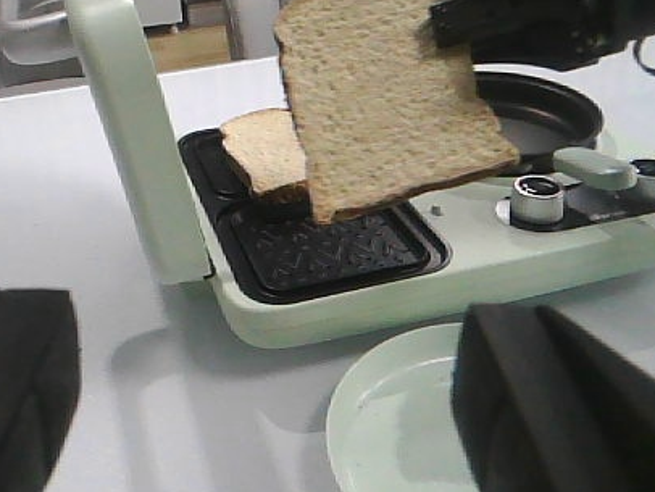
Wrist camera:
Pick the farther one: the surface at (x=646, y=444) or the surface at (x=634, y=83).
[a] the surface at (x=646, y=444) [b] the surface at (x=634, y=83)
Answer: [b]
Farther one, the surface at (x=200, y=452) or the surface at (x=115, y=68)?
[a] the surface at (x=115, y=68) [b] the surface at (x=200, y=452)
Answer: [b]
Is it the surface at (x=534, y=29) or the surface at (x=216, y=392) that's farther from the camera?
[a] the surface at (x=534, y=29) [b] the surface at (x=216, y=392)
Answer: [b]
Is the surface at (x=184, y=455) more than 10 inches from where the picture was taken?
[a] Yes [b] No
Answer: [a]
